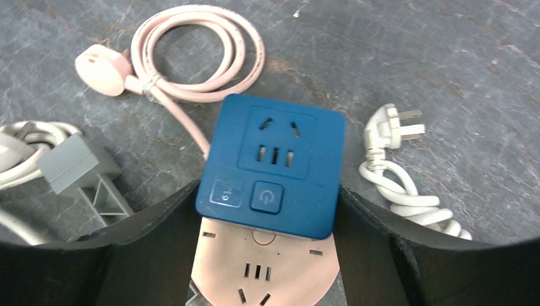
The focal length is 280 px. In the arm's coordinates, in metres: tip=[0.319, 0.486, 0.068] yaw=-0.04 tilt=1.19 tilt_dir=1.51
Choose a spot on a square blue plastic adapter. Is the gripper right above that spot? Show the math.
Square blue plastic adapter: at (274, 159)
Going straight down, the gripper lands at: (265, 184)
Error right in the picture ≈ 0.003 m
Error up in the picture ≈ 0.005 m
Picture right, in the arm's axes = (cos(yaw), sin(yaw)) = (cos(-0.04), sin(-0.04)) = (0.999, -0.040)
Picture up, in the arm's axes = (-sin(yaw), cos(yaw)) = (0.040, 0.999)
Move = error right * picture right + error up * picture up = 0.003 * (0.999, -0.040) + 0.005 * (0.040, 0.999) = (0.003, 0.005) m
New position = tip + move = (0.319, 0.486) + (0.003, 0.005) = (0.322, 0.491) m
Distance to move = sqrt(0.003^2 + 0.005^2) = 0.006 m
Lined up (within 0.02 m)? 0.006 < 0.02, so yes
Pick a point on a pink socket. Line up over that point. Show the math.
Pink socket: at (255, 274)
Going straight down, the gripper lands at: (265, 184)
Error right in the picture ≈ -0.006 m
Error up in the picture ≈ -0.048 m
Picture right, in the arm's axes = (cos(yaw), sin(yaw)) = (cos(-0.04), sin(-0.04)) = (0.999, -0.040)
Picture up, in the arm's axes = (-sin(yaw), cos(yaw)) = (0.040, 0.999)
Move = error right * picture right + error up * picture up = -0.006 * (0.999, -0.040) + (-0.048) * (0.040, 0.999) = (-0.008, -0.048) m
New position = tip + move = (0.319, 0.486) + (-0.008, -0.048) = (0.311, 0.438) m
Distance to move = sqrt((-0.008)^2 + (-0.048)^2) = 0.049 m
Already lined up (within 0.02 m)? 0.049 >= 0.02, so no
